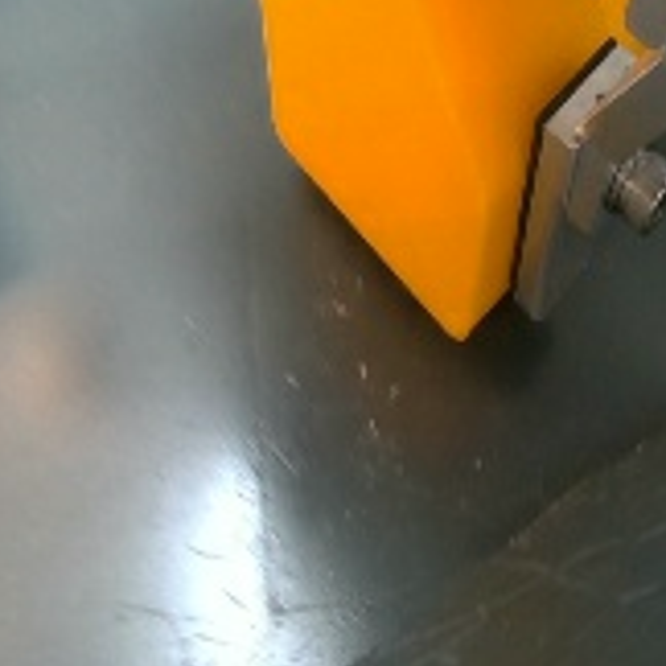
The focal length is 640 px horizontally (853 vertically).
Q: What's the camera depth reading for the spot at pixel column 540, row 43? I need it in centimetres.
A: Approx. 11.8 cm.
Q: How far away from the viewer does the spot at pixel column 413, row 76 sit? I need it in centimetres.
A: Approx. 11.4 cm.
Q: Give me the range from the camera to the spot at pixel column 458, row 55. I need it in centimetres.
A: Approx. 10.9 cm.
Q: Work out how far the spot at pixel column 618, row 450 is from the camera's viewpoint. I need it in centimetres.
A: Approx. 13.0 cm.
